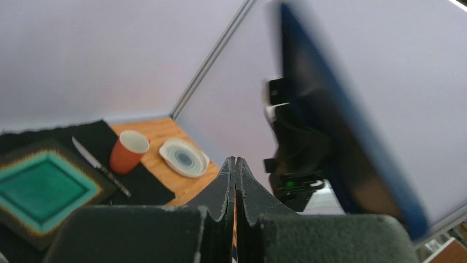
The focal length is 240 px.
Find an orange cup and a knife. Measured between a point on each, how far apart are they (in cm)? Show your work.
Orange cup: at (132, 144), depth ≈ 66.0 cm
Knife: at (86, 154), depth ≈ 64.1 cm
Gap across the image ≈ 12.0 cm
Depth gap = 66.0 - 64.1 = 1.9 cm
Distance = √(gap across the image² + depth gap²) = √(12.0² + 1.9²) = 12.1 cm
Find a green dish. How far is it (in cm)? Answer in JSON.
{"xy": [51, 183], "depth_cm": 51.8}
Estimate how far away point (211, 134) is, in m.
1.056
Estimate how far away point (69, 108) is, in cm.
66.3
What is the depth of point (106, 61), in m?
0.650
